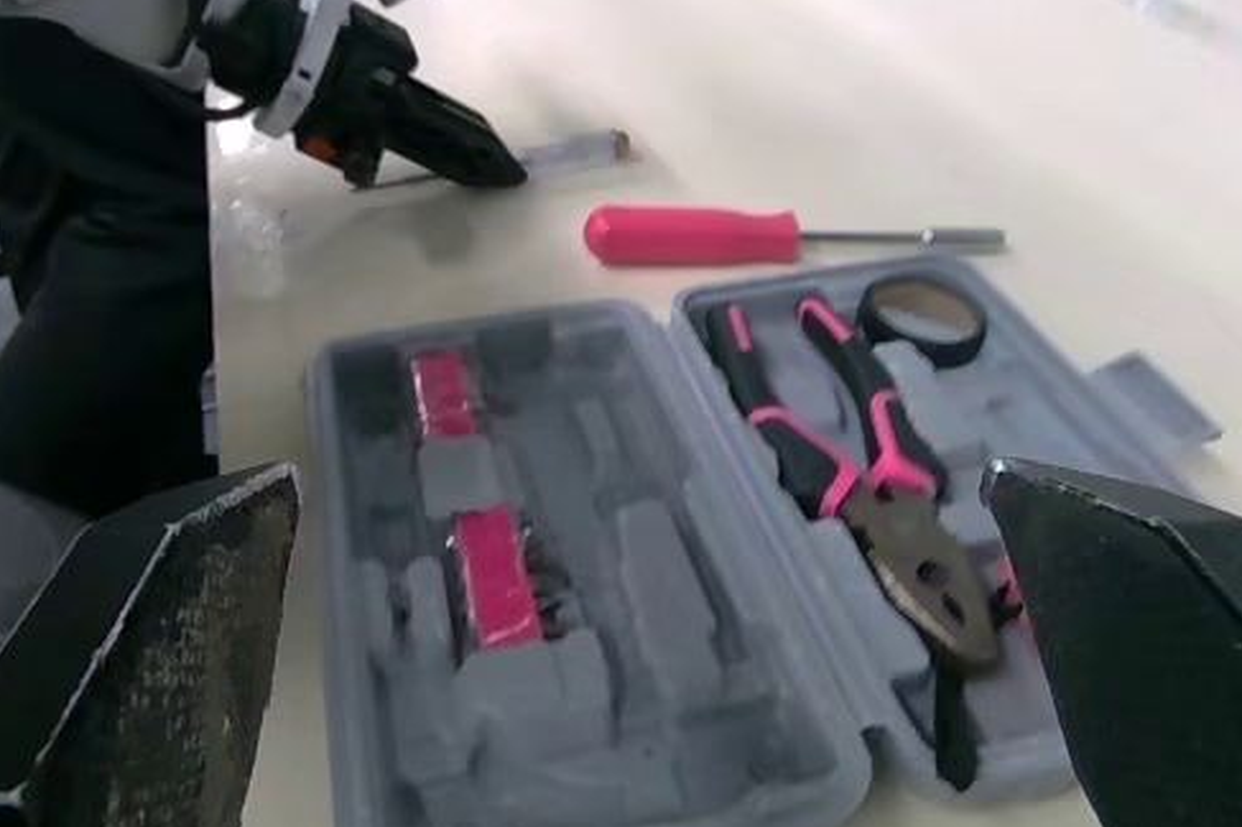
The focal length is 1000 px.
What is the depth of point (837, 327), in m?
0.332
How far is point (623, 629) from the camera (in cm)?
26.0
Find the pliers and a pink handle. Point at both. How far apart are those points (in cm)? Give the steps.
Pliers: pixel (886, 499), depth ≈ 28.5 cm
Pink handle: pixel (631, 236), depth ≈ 38.8 cm
Difference in the image plane ≈ 11.6 cm
Depth difference = 38.8 - 28.5 = 10.3 cm
Distance = √(difference in the image plane² + depth difference²) = √(11.6² + 10.3²) = 15.5 cm
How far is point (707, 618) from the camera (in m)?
0.260
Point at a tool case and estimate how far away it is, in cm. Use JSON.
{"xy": [720, 690], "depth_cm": 24.5}
